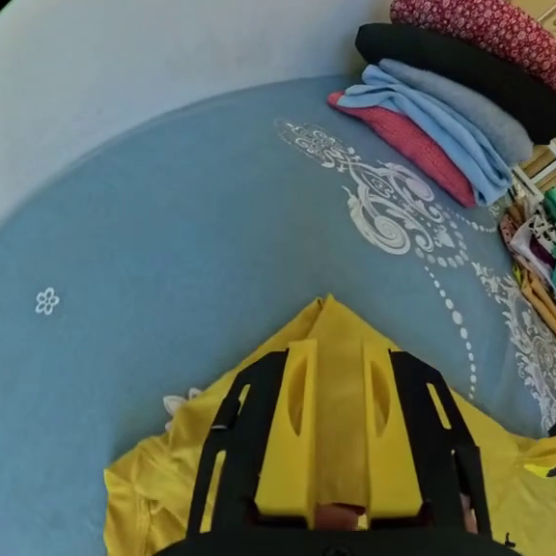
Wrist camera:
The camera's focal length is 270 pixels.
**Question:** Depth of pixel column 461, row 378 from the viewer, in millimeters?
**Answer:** Around 252 mm.

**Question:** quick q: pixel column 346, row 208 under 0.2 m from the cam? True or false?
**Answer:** False.

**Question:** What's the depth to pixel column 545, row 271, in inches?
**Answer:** Around 14 in.

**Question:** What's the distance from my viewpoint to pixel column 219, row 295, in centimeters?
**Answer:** Around 23 cm.

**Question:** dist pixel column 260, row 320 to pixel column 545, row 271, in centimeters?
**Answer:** Around 55 cm.

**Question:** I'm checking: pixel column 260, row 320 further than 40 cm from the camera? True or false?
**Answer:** False.

